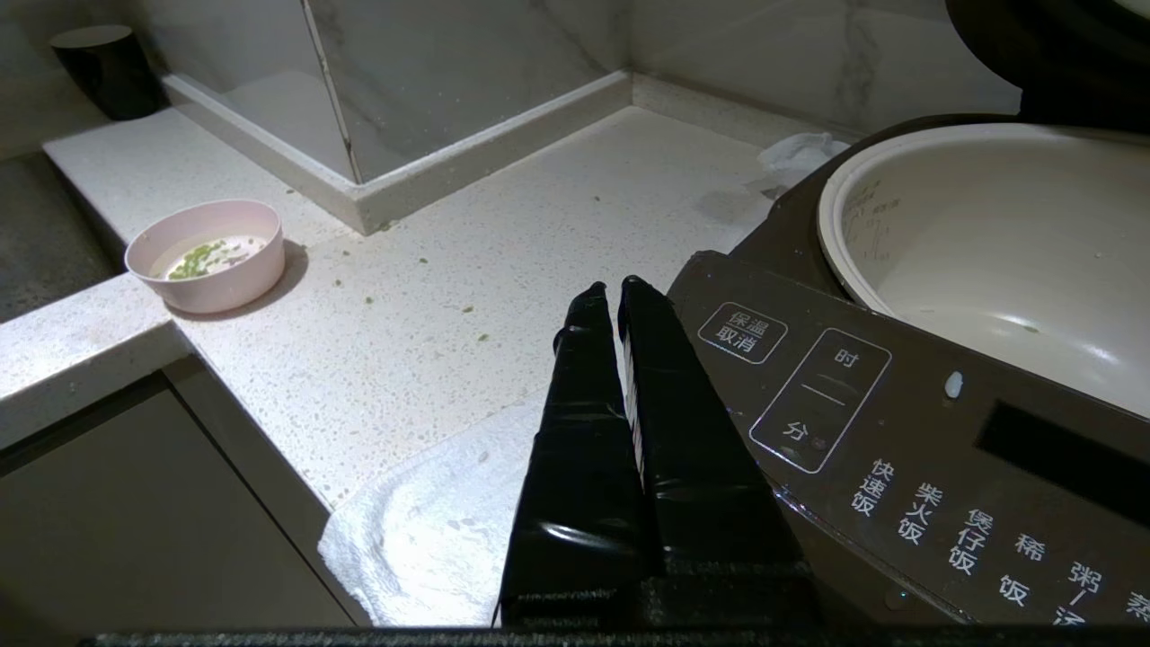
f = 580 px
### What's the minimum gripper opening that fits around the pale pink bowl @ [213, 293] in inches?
about 5.0 inches

